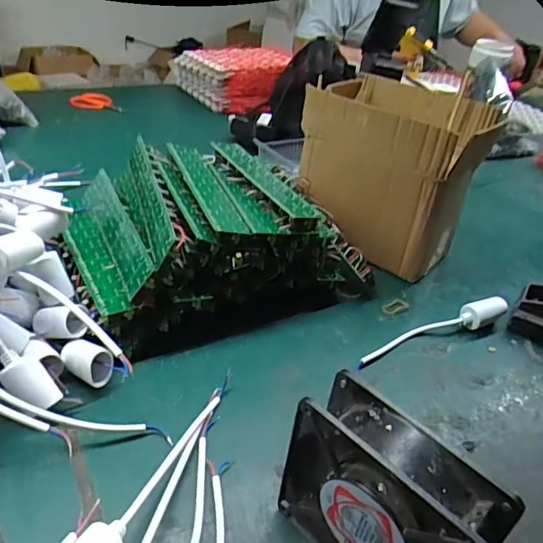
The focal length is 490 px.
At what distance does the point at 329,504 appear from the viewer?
30.2 centimetres

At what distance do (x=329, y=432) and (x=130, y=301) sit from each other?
0.226m

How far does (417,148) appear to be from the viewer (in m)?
0.519

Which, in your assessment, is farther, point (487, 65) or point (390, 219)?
point (487, 65)

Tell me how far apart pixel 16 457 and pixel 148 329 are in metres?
0.146

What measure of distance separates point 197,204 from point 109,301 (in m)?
0.129

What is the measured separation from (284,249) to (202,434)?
20.3 centimetres

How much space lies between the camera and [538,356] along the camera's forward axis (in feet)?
1.686

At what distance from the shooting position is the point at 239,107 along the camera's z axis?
1.063 metres

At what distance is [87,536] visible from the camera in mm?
286

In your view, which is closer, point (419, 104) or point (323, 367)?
point (323, 367)

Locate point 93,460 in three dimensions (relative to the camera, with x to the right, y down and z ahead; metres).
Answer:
(-0.132, 0.141, 0.367)

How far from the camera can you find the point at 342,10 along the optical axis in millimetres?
1495

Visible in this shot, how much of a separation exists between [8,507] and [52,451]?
4.5cm

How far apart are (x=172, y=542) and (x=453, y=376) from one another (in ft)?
0.975

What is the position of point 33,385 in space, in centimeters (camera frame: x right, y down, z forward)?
(-18.1, 8.6, 37.5)

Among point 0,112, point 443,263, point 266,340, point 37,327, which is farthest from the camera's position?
point 0,112

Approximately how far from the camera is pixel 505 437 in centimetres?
42.3

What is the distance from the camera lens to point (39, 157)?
2.965 ft

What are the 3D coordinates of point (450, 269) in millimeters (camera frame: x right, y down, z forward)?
(229, -3, 631)

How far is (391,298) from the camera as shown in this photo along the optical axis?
57.4cm

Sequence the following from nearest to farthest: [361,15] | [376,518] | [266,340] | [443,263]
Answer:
[376,518] < [266,340] < [443,263] < [361,15]

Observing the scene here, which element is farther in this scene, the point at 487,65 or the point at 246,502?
the point at 487,65
